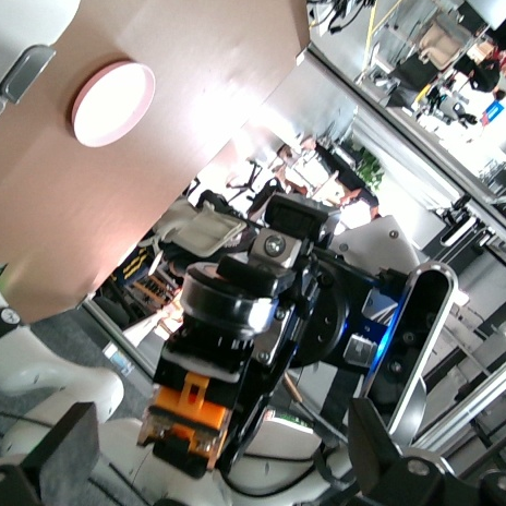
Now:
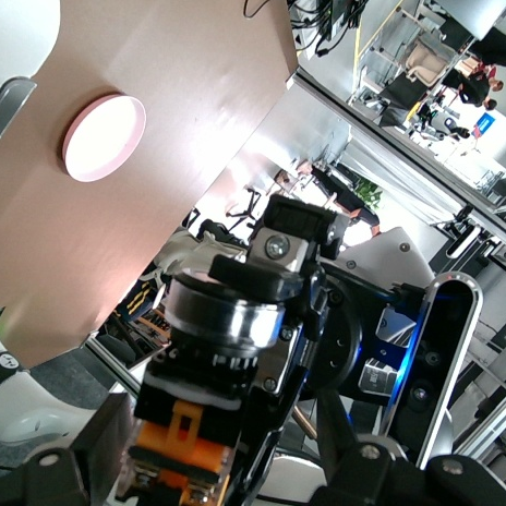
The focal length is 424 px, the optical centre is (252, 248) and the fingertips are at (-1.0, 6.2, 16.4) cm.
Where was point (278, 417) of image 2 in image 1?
[269, 383]
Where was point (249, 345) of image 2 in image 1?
[247, 330]
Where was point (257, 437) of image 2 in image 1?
[251, 400]
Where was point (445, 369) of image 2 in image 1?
[419, 347]
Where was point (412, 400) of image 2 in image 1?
[389, 372]
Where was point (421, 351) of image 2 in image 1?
[399, 330]
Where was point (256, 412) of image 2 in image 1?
[251, 379]
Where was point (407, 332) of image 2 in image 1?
[390, 311]
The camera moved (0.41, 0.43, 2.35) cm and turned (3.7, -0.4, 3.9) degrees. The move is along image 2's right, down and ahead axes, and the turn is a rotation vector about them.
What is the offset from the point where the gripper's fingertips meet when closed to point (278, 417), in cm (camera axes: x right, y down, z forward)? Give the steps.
In image 1: (269, 383)
Lens distortion: small
Corrected for the turn = (269, 383) rotated by (-3.7, 0.4, -3.9) degrees = (283, 412)
Disparity in x = 283 - 278 = 5 px, too small to triangulate
Estimated depth ~ 18.5 cm
Right of the camera = (x - centre x) * depth / focal length = (278 - 252) * 18.5 / 424 = 1.1 cm
Down from the camera = (y - centre y) * depth / focal length = (417 - 248) * 18.5 / 424 = 7.4 cm
Offset = (right, down, depth) - fingertips = (1.1, 7.4, 18.5) - (-1.0, 6.2, 16.4) = (2.1, 1.2, 2.1) cm
Between the fingers? no
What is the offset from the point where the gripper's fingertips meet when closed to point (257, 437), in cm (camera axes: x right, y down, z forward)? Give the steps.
In image 1: (251, 400)
Lens distortion: small, but the point shifts too little to triangulate reliably
Estimated depth ~ 17.5 cm
Right of the camera = (x - centre x) * depth / focal length = (257 - 252) * 17.5 / 424 = 0.2 cm
Down from the camera = (y - centre y) * depth / focal length = (437 - 248) * 17.5 / 424 = 7.8 cm
Offset = (right, down, depth) - fingertips = (0.2, 7.8, 17.5) - (-1.0, 6.2, 16.4) = (1.2, 1.6, 1.1) cm
Between the fingers? maybe
